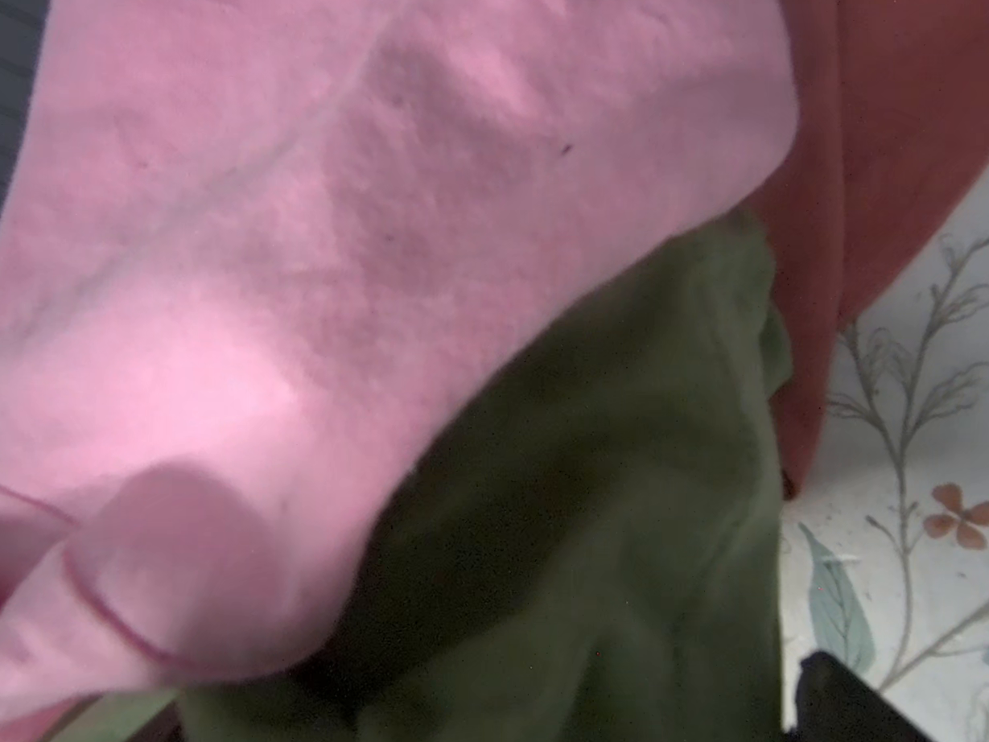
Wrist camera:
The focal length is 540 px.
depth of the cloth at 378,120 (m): 0.073
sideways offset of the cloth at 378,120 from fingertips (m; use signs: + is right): -0.019
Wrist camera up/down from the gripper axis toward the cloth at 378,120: up
